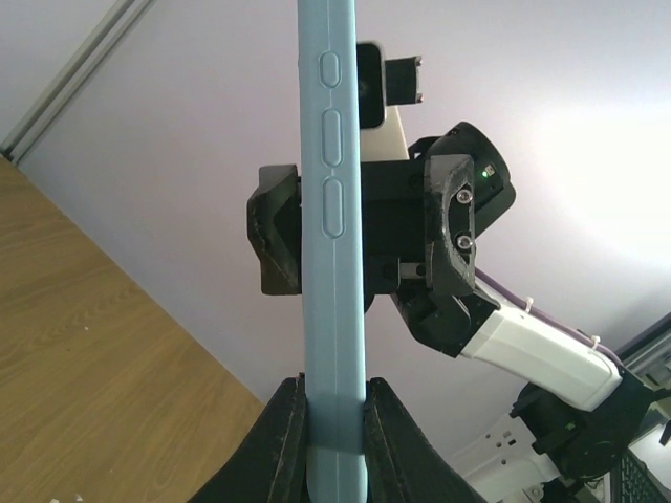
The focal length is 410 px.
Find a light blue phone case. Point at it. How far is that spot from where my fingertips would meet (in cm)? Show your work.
Where the fingertips would meet: at (337, 403), depth ≈ 9.5 cm
Light blue phone case: at (327, 26), depth ≈ 8.0 cm
Forward = object depth - fingertip depth = 8.0 - 9.5 = -1.5 cm
Right of the fingertips ≈ -0.2 cm
Down from the fingertips ≈ -7.9 cm
Distance = sqrt(forward^2 + right^2 + down^2) = sqrt((-1.5)^2 + (-0.2)^2 + (-7.9)^2) = 8.0 cm
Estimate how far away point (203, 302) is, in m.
0.748
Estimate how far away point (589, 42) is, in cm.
63.1
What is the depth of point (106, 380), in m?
0.501
